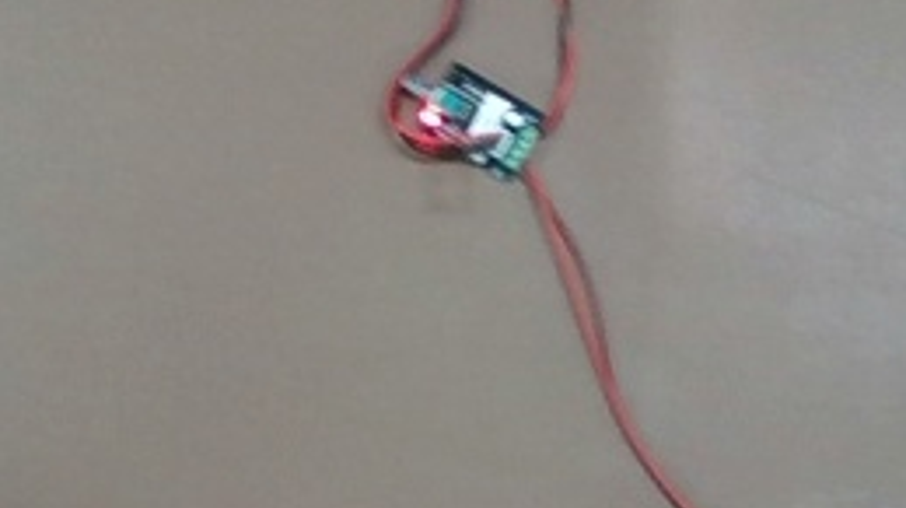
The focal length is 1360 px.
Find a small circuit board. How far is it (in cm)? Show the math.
Position in the image: (498, 127)
Opposite edges: (426, 89), (531, 152)
Size in pixels = √((531 − 426)² + (152 − 89)²) = 122 px
Actual size ≈ 5.5 cm
Depth = focal length × actual size ÷ size in pixels = 1360 × 5.5 ÷ 122 = 61.3 cm
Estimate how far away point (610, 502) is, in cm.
62.4
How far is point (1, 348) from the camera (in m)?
0.607
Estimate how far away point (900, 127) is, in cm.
62.9
